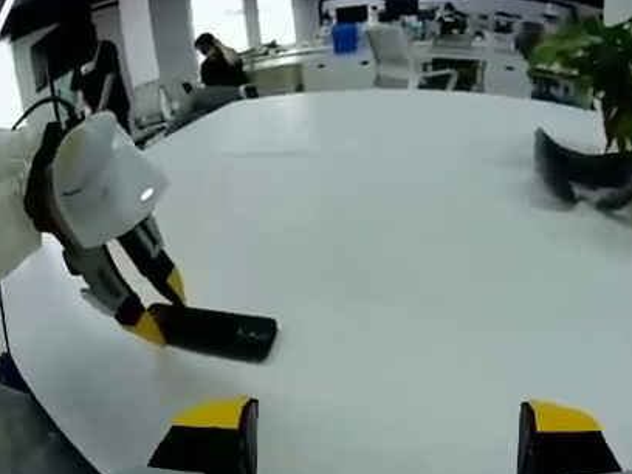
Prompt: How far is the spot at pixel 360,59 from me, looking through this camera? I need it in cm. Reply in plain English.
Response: Measured from the camera, the spot at pixel 360,59 is 237.5 centimeters away.

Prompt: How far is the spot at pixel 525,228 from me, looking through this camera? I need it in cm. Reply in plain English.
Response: Measured from the camera, the spot at pixel 525,228 is 31.7 centimeters away.

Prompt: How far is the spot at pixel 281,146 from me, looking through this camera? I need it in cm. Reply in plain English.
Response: Measured from the camera, the spot at pixel 281,146 is 65.7 centimeters away.

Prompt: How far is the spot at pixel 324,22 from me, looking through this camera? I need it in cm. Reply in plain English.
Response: Measured from the camera, the spot at pixel 324,22 is 509.6 centimeters away.

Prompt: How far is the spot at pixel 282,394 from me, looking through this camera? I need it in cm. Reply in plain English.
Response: Measured from the camera, the spot at pixel 282,394 is 22.2 centimeters away.

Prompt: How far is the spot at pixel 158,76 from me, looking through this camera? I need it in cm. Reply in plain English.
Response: Measured from the camera, the spot at pixel 158,76 is 301.7 centimeters away.

